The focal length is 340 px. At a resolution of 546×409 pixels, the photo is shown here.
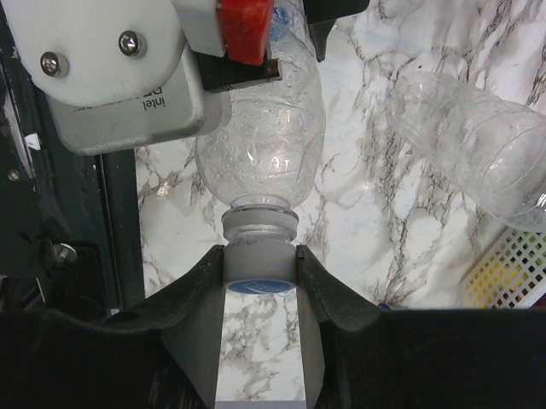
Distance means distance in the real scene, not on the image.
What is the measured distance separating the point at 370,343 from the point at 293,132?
4.26 inches

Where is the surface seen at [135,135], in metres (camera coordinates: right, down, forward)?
(-0.034, -0.017, 0.081)

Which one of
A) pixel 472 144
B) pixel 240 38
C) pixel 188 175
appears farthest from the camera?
pixel 188 175

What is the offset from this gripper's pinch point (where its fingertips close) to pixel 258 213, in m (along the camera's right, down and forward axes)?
(0.000, -0.017, -0.016)

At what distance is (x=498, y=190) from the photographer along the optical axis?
19.0cm

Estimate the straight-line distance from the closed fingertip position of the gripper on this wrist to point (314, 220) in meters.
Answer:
0.240

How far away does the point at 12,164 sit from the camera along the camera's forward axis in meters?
0.313

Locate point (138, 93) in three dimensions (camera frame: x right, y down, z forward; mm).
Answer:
(-31, -25, 75)

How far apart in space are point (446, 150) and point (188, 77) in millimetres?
209

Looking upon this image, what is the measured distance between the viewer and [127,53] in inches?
2.77

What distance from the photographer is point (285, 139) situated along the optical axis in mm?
139

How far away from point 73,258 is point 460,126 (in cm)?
40.5

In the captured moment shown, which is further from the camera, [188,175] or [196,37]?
[188,175]

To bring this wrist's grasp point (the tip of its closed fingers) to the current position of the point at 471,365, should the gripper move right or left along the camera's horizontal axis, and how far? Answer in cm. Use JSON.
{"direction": "right", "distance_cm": 2.4}

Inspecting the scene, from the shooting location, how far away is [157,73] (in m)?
0.072

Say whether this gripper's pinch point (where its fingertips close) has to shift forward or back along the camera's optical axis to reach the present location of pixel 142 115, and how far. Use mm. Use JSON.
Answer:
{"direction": "back", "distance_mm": 71}

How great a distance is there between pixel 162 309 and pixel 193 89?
5.1cm

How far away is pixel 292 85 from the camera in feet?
0.468

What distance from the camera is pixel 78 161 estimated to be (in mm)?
323

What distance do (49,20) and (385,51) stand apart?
0.280 metres

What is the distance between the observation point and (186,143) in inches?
12.65

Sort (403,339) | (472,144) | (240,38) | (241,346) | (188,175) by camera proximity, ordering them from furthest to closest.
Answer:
(241,346)
(188,175)
(472,144)
(240,38)
(403,339)

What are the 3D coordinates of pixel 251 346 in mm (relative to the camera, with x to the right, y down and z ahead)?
(-36, 211, 502)

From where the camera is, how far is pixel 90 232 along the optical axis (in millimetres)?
369

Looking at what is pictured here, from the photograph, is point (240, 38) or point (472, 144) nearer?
point (240, 38)

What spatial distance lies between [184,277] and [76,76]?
6.1cm

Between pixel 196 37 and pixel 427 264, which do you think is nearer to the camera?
pixel 196 37
